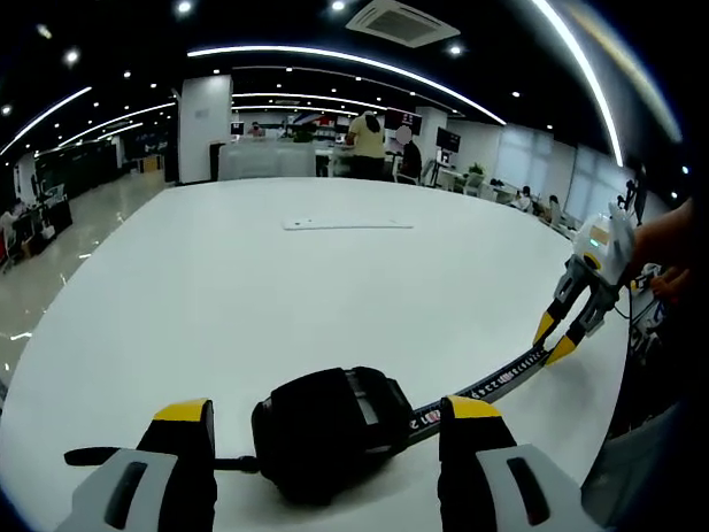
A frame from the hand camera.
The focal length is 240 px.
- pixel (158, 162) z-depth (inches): 143.8
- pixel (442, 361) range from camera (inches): 8.5
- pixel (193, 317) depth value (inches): 8.7
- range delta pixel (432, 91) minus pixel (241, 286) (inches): 164.8
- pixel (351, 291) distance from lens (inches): 11.8
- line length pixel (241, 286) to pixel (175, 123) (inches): 225.7
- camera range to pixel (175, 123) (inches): 136.6
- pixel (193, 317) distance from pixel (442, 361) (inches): 10.5
